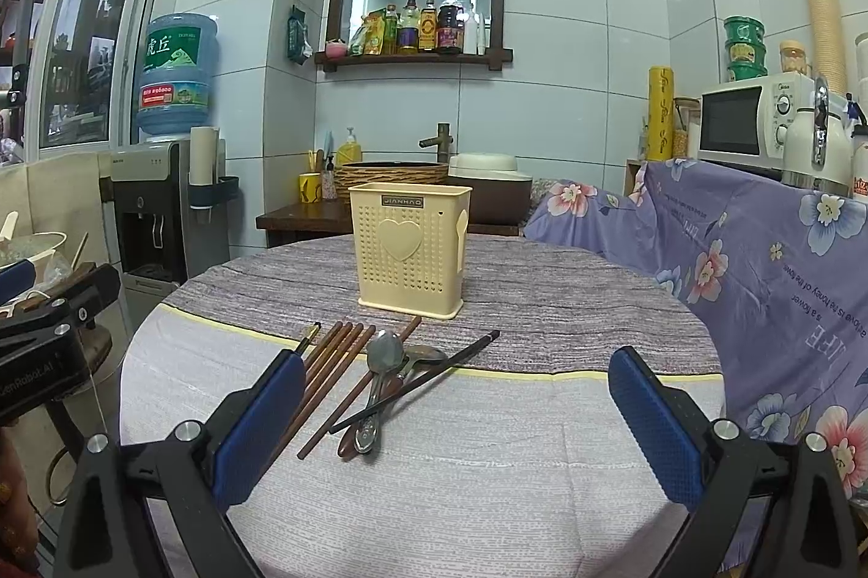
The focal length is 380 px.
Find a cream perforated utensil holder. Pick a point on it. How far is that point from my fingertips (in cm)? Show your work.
Where the fingertips would meet: at (460, 347), depth ≈ 12.9 cm
Cream perforated utensil holder: at (410, 231), depth ≈ 43.9 cm
Forward = object depth - fingertip depth = 43.9 - 12.9 = 31.0 cm
Right of the fingertips ≈ -5.6 cm
Down from the fingertips ≈ -5.1 cm
Straight-line distance = √(forward² + right² + down²) = √(31.0² + (-5.6)² + (-5.1)²) = 31.9 cm
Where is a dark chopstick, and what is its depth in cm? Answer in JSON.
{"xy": [484, 341], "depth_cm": 39.6}
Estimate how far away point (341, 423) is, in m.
0.258
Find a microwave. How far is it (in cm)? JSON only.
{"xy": [742, 115], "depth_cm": 76.9}
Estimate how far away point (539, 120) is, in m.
1.398
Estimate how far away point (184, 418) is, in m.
0.231
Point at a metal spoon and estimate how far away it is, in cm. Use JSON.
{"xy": [386, 352], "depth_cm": 33.3}
